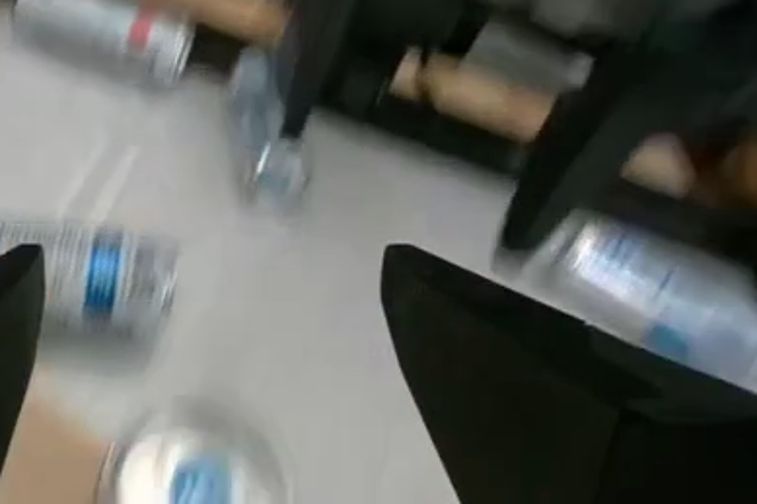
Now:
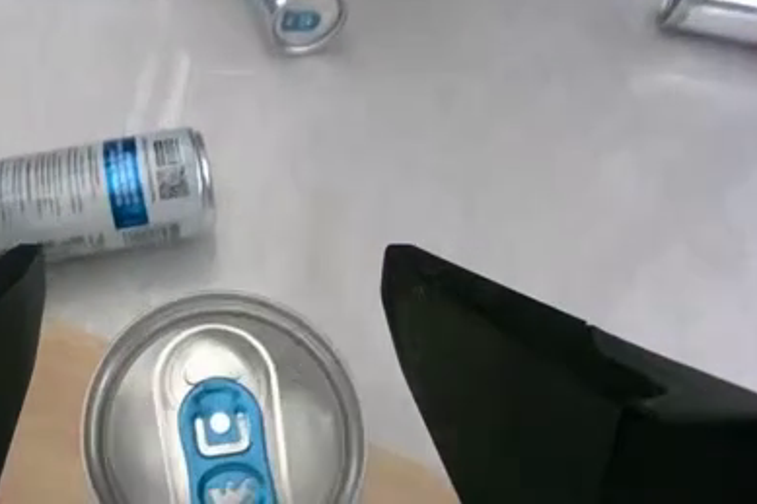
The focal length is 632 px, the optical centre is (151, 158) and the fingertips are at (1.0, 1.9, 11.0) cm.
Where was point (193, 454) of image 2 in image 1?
out of view
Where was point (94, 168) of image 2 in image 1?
[81, 255]
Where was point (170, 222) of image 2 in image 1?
[128, 321]
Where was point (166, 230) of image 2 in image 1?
[123, 329]
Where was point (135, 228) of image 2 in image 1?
[98, 320]
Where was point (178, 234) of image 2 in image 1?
[131, 333]
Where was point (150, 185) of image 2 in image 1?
[124, 284]
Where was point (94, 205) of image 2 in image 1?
[72, 287]
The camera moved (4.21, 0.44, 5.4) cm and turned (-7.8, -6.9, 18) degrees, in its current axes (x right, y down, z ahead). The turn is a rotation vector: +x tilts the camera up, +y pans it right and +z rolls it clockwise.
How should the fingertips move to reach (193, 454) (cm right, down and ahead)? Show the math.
Match in image 1: out of view, so can't triangulate
Depth ≈ 13.0 cm
Right of the camera = (x − centre x) × depth ÷ focal length = (193 − 151) × 13.0 ÷ 632 = 0.9 cm
Down from the camera = (y − centre y) × depth ÷ focal length = (454 − 158) × 13.0 ÷ 632 = 6.1 cm
From the fingertips = (right, down, depth) − fingertips = (0.9, 6.1, 13.0) − (1.0, 1.9, 11.0) = (-0.1, 4.2, 2.0) cm
Between the fingers? no
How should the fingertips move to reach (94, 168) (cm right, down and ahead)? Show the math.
Match in image 1: (81, 255)
Lens distortion: small
Without the rotation = (81, 255) rotated by (7.8, 6.9, -18) degrees = (176, 174)
Shift in x = 176 − 94 = 82 px
Pixels from centre = 176 − 151 = 25 px
Depth = (focal length × move right − pixels from centre × move ahead) ÷ shift = (632 × 4.21 − 25 × 5.4) ÷ 82 = (2660.72 − 135) ÷ 82 = 2525.72 ÷ 82 = 30.8 cm
Right of the camera = (x − centre x) × depth ÷ focal length = (94 − 151) × 30.8 ÷ 632 = -2.8 cm
Down from the camera = (y − centre y) × depth ÷ focal length = (168 − 158) × 30.8 ÷ 632 = 0.5 cm
From the fingertips = (right, down, depth) − fingertips = (-2.8, 0.5, 30.8) − (1.0, 1.9, 11.0) = (-3.8, -1.4, 19.8) cm
Between the fingers? no
